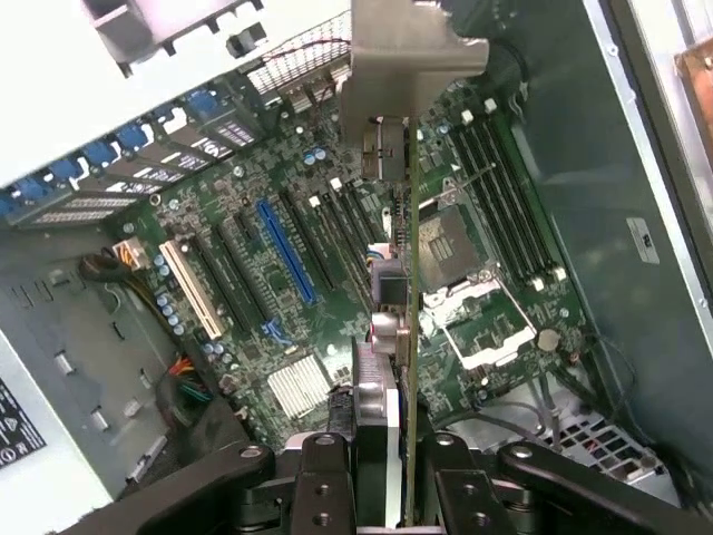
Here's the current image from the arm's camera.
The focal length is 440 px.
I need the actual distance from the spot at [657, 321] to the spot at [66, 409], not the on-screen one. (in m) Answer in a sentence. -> The spot at [657, 321] and the spot at [66, 409] are 0.35 m apart.
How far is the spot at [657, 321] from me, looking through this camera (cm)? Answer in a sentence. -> In camera coordinates, the spot at [657, 321] has a depth of 28 cm.
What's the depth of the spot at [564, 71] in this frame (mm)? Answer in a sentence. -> The depth of the spot at [564, 71] is 247 mm.
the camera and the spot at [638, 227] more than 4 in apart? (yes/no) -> Yes.
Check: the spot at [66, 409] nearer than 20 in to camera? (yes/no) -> Yes.
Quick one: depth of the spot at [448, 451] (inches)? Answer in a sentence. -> The camera sees the spot at [448, 451] at a depth of 4 in.
